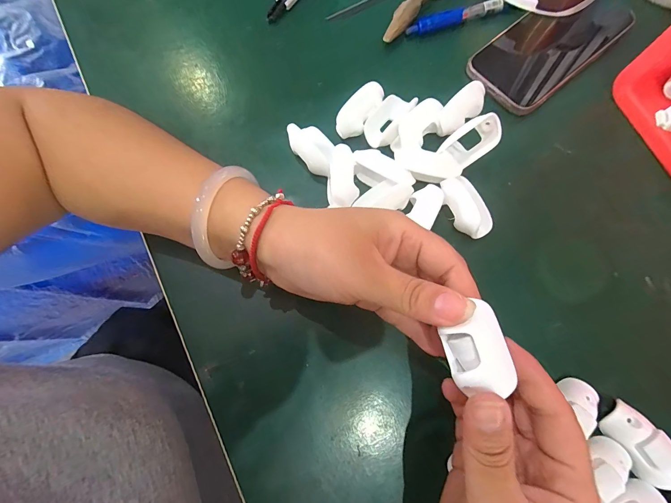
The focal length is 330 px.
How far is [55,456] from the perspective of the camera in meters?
0.162

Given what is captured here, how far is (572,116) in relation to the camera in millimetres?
287

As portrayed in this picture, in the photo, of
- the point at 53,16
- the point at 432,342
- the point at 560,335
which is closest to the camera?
the point at 432,342

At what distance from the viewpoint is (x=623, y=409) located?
0.215 meters

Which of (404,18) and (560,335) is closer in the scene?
(560,335)

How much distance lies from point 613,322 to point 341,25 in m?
0.348

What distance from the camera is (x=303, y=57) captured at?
12.42 inches

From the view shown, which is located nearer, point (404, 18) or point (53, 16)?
point (404, 18)

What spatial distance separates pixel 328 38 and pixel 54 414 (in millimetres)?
353

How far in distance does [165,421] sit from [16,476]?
72mm

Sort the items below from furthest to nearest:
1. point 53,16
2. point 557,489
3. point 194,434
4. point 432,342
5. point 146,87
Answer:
point 53,16 → point 146,87 → point 194,434 → point 432,342 → point 557,489

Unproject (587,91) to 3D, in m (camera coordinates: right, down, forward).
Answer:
(0.223, -0.141, 0.292)

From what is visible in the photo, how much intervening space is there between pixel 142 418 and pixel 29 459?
5.3 cm

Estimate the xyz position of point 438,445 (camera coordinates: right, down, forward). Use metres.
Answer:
(0.071, 0.134, 0.229)

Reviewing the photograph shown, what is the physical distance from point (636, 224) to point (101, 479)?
15.70 inches

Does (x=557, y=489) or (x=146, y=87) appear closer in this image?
(x=557, y=489)

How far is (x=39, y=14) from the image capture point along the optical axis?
0.349 m

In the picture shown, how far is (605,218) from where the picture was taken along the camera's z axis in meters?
0.266

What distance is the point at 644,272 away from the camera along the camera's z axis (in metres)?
0.253

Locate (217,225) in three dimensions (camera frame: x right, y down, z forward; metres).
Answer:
(-0.071, -0.016, 0.199)

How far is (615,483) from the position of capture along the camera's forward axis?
0.197 m

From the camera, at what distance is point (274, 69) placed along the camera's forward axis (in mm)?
311

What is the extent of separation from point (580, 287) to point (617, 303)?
2.7 centimetres
